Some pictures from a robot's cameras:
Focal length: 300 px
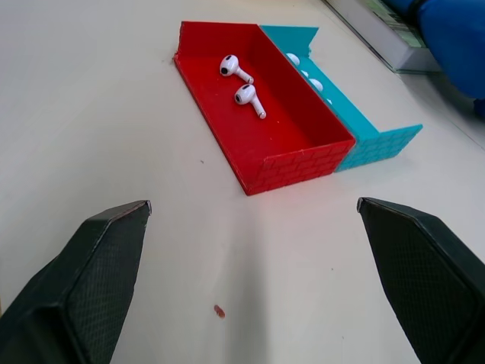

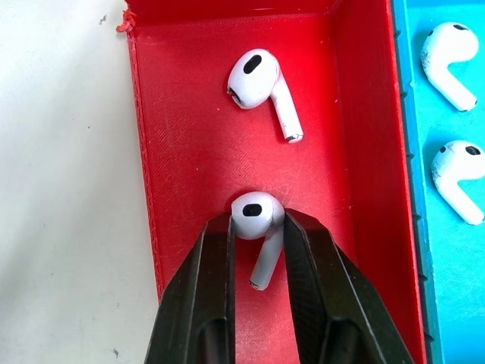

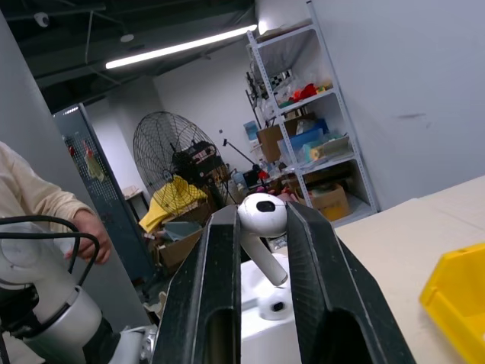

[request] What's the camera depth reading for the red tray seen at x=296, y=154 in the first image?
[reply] 7.0 inches.
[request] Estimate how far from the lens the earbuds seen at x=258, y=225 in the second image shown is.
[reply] 3.9 inches.
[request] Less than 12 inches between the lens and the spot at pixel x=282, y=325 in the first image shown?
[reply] Yes.
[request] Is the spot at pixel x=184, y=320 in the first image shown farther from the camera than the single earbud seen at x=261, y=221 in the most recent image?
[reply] Yes.
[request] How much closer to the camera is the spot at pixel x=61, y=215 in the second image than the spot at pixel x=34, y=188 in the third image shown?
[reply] 28.0 inches.
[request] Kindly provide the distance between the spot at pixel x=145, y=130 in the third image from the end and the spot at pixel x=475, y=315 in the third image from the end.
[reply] 7.6 inches.
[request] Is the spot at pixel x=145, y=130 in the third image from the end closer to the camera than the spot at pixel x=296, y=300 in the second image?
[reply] No.
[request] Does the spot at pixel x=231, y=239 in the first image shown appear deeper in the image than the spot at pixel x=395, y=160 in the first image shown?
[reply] No.
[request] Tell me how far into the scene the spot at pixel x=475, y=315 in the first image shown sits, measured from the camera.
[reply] 2.3 inches.
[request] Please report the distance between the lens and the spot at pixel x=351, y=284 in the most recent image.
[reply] 2.5 inches.
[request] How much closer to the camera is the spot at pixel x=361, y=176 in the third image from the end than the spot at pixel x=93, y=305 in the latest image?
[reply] 3.0 inches.
